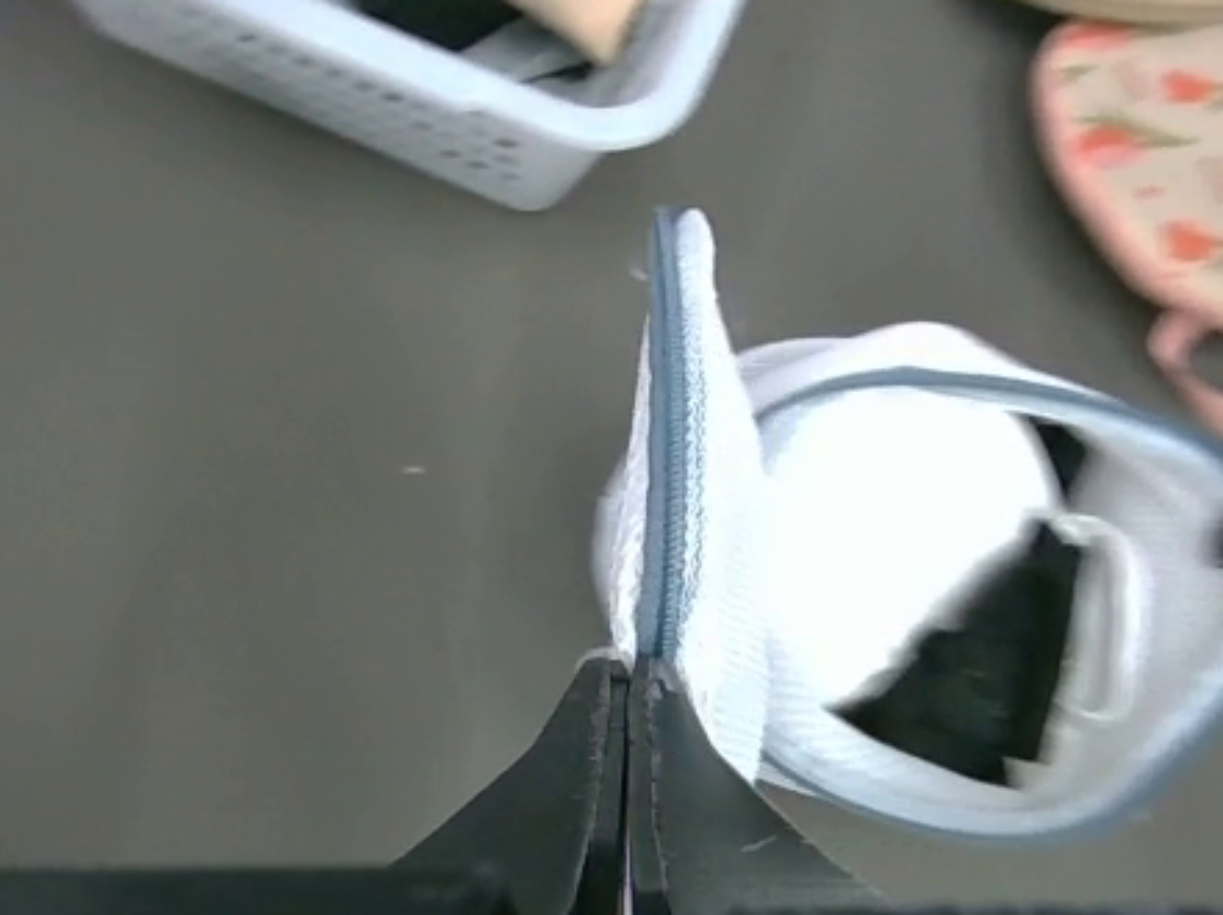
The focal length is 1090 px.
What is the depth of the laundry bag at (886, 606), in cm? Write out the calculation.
True size ≈ 13.6 cm
Endpoints: (804, 791), (999, 353)
Apparent size = sqrt((999 - 804)^2 + (791 - 353)^2) = 479 px
Distance = focal length * true size / apparent size = 1090 * 13.6 / 479 = 30.9 cm
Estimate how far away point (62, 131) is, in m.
0.404
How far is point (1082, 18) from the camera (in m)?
0.481
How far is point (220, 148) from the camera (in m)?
0.416
